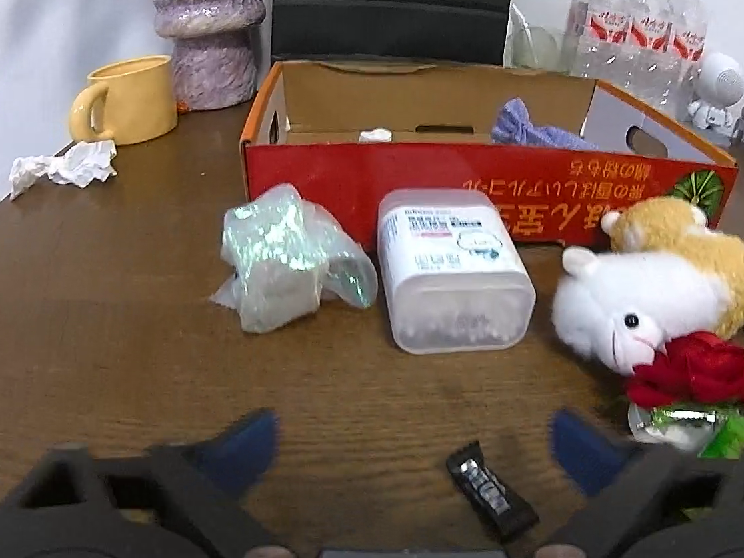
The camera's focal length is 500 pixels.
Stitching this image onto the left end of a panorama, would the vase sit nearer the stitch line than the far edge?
no
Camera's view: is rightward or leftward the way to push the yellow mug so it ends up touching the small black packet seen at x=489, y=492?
rightward
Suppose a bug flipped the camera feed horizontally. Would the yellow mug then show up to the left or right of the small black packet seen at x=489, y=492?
right
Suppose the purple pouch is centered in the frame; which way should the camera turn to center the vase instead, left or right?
left
